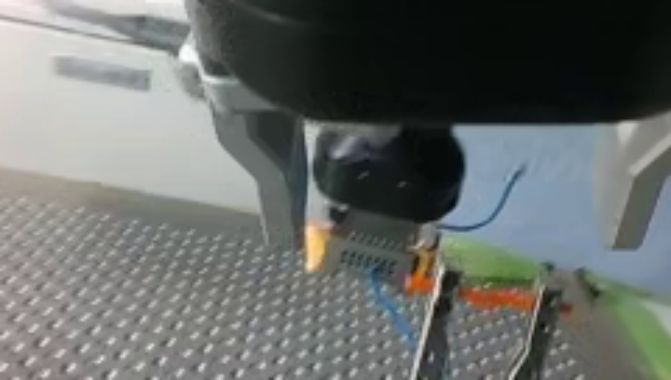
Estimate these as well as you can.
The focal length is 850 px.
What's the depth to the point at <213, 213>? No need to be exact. 0.66 meters
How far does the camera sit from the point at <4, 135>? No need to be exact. 1.14 meters
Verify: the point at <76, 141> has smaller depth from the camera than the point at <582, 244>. no
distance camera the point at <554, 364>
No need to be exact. 0.52 meters
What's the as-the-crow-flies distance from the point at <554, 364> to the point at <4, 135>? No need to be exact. 0.85 meters
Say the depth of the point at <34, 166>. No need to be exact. 1.15 meters
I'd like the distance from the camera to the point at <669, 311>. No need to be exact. 0.66 meters
